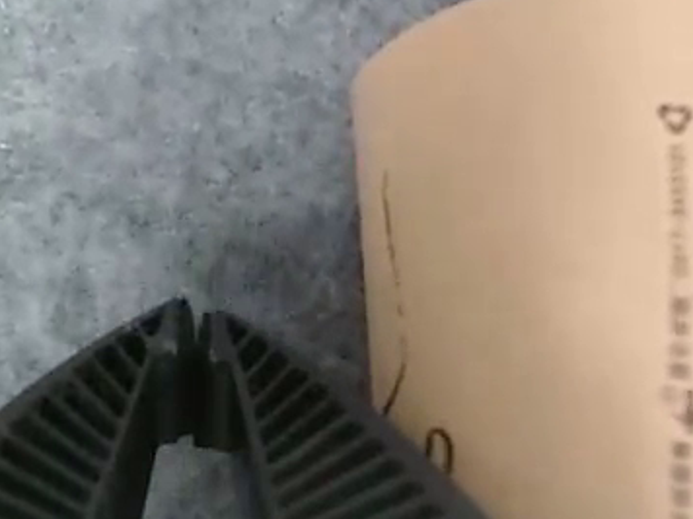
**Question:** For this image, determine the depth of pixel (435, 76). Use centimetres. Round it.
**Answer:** 11 centimetres.

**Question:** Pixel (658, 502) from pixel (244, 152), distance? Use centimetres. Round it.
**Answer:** Approximately 8 centimetres.

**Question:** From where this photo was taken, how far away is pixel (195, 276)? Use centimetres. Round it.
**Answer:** Around 14 centimetres.

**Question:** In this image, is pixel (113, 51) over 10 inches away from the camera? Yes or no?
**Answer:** No

